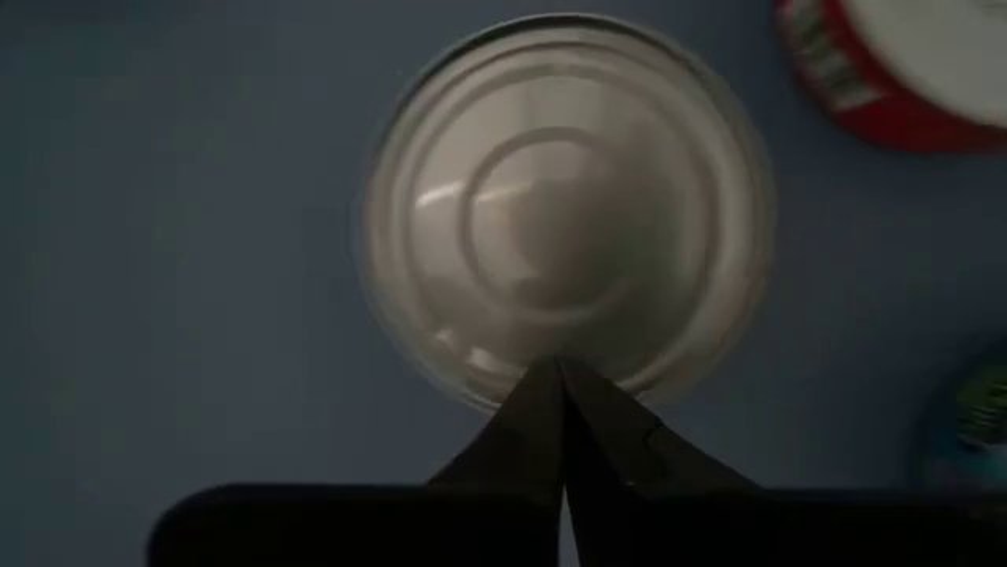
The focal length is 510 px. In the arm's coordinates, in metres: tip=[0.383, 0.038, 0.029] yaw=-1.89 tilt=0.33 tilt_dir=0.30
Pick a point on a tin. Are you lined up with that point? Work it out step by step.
Tin: pixel (562, 205)
Spot straight below the gripper: (569, 338)
Gap right in the picture: about 0.000 m
Gap up in the picture: about 0.036 m
Picture right, in the arm's axes = (cos(yaw), sin(yaw)) = (cos(-1.89), sin(-1.89)) = (-0.314, -0.949)
Picture up, in the arm's axes = (-sin(yaw), cos(yaw)) = (0.949, -0.314)
Move = gap right * picture right + gap up * picture up = 0.000 * (-0.314, -0.949) + 0.036 * (0.949, -0.314) = (0.034, -0.011) m
New position = tip + move = (0.383, 0.038) + (0.034, -0.011) = (0.417, 0.027) m
Length of the move = sqrt(0.034^2 + (-0.011)^2) = 0.036 m
Lined up (within 0.02 m)? 0.036 >= 0.02, so no
